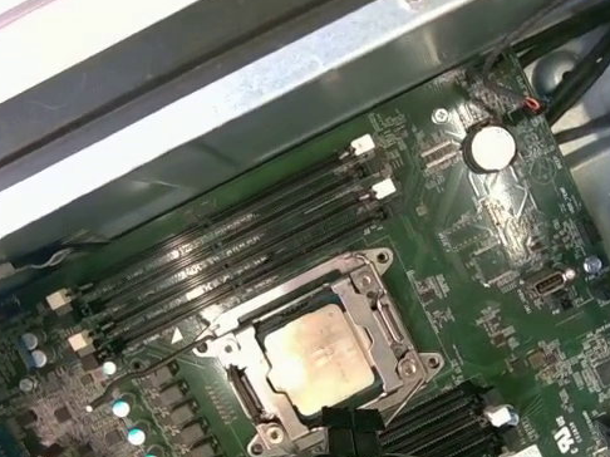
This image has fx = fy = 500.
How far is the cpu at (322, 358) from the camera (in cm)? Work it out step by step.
Actual size: about 4.6 cm
Endpoints: (269, 381), (359, 342)
Size in the image = sqrt((359 - 269)^2 + (381 - 342)^2) = 98 px
Depth = focal length * actual size / size in the image = 500 * 4.6 / 98 = 23.5 cm
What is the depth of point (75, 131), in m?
0.08
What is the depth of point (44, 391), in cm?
23.7
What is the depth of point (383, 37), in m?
0.08
